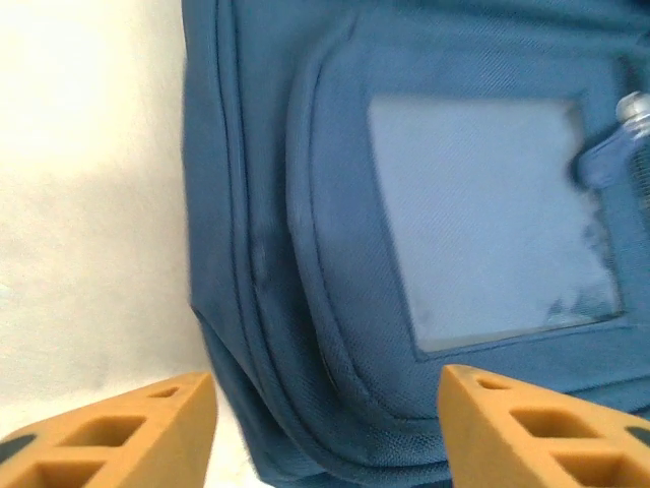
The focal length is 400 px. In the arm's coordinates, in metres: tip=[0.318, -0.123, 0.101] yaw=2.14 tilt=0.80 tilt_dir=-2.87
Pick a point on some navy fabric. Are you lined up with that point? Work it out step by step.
Navy fabric: at (335, 412)
Where the gripper would land if it went straight down: (302, 382)
Error right in the image ≈ 0.010 m
Error up in the image ≈ -0.008 m
Image right, in the arm's axes = (cos(yaw), sin(yaw)) = (cos(2.14), sin(2.14)) = (-0.539, 0.842)
Image up, in the arm's axes = (-sin(yaw), cos(yaw)) = (-0.842, -0.539)
Move = error right * image right + error up * image up = 0.010 * (-0.539, 0.842) + (-0.008) * (-0.842, -0.539) = (0.001, 0.013) m
New position = tip + move = (0.318, -0.123) + (0.001, 0.013) = (0.319, -0.110) m
Length of the move = sqrt(0.001^2 + 0.013^2) = 0.013 m
Lined up (within 0.02 m)? 0.013 < 0.02, so yes
